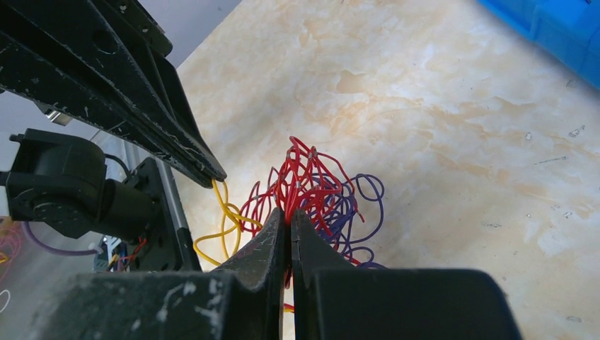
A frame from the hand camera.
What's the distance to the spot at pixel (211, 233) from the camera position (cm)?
about 33.4 cm
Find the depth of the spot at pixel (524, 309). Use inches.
about 7.0 in
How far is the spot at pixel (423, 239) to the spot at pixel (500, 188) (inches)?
about 2.5 in
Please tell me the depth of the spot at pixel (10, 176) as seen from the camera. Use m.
about 0.260 m
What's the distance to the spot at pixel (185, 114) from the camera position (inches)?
about 6.8 in
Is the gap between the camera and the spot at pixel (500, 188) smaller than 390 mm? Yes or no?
yes
